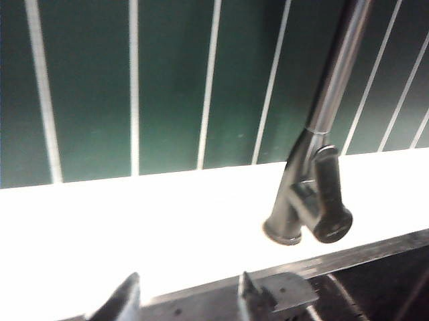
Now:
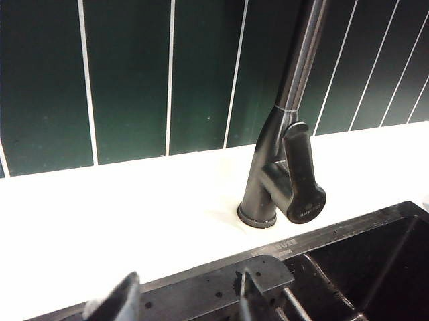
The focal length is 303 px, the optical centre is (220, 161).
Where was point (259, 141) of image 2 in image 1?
[289, 161]
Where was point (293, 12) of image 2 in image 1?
[327, 38]
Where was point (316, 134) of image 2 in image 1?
[347, 153]
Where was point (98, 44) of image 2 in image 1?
[146, 68]
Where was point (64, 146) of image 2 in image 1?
[108, 157]
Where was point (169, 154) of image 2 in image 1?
[203, 168]
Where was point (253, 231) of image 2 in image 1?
[278, 247]
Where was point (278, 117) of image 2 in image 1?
[308, 138]
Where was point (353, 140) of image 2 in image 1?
[384, 162]
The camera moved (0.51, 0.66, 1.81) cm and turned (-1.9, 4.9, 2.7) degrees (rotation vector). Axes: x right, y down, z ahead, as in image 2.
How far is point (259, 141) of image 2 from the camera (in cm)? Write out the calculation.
Match in image 1: (289, 161)
Lens distortion: small
With the camera's turn undone = (289, 161) rotated by (1.9, -4.9, -2.7) degrees = (262, 148)
Parallax in y = 148 − 141 = 7 px, too small to triangulate
Depth by eye ≈ 32.3 cm
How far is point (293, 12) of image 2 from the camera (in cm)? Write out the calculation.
Match in image 1: (327, 38)
Lens distortion: small
With the camera's turn undone = (327, 38) rotated by (1.9, -4.9, -2.7) degrees = (294, 25)
Parallax in y = 25 − 12 = 13 px
Pixels from centre = 25 − 161 = -136 px
Depth = (focal length × move down − pixels from centre × move ahead) / parallax = (303 × 0.66 − (-136) × 1.81) / 13 = (199.98 − (-246.16)) / 13 = 446.14 / 13 = 34.3 cm
